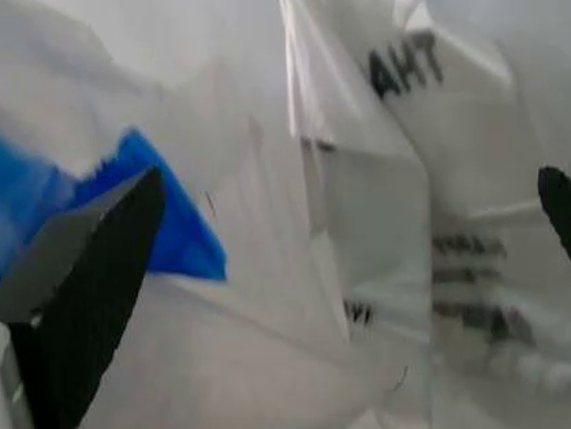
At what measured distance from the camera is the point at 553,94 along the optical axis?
29.0cm

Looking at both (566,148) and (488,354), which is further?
(488,354)

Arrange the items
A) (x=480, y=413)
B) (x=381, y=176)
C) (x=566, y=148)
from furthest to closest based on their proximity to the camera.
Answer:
(x=480, y=413), (x=381, y=176), (x=566, y=148)

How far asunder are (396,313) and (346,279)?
5.2 centimetres

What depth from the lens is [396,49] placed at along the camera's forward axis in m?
0.334

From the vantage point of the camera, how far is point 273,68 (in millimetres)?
410

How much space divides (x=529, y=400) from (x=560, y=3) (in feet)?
0.940

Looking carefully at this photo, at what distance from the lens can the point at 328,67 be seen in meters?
0.365

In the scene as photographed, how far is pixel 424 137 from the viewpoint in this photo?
0.357 m

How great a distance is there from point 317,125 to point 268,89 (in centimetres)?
6.9

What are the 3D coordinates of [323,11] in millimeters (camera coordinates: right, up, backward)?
(31, 127, -362)

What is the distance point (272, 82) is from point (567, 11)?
0.800ft

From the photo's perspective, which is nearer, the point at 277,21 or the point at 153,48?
the point at 277,21

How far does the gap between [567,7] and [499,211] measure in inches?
4.87

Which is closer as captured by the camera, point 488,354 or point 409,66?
point 409,66

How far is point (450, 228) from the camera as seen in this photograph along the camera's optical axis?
15.32 inches

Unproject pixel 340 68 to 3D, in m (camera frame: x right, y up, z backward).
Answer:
(0.046, 0.091, -0.361)

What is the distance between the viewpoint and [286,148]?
43.6cm

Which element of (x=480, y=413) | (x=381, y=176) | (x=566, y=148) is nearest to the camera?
(x=566, y=148)

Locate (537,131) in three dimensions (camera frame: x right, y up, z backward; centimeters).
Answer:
(18.0, 4.4, -30.5)

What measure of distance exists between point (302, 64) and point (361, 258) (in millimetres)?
142

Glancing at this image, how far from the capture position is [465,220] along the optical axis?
0.372m

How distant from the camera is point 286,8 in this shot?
1.228 feet
